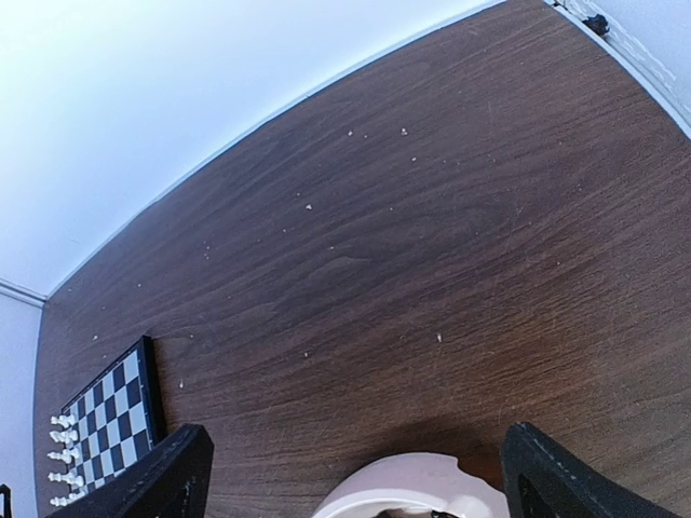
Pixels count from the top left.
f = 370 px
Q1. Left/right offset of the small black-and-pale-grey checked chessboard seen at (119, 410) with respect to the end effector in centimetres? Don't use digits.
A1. left: twenty-eight centimetres

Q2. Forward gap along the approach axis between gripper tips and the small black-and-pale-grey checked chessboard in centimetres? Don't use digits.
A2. eighteen centimetres

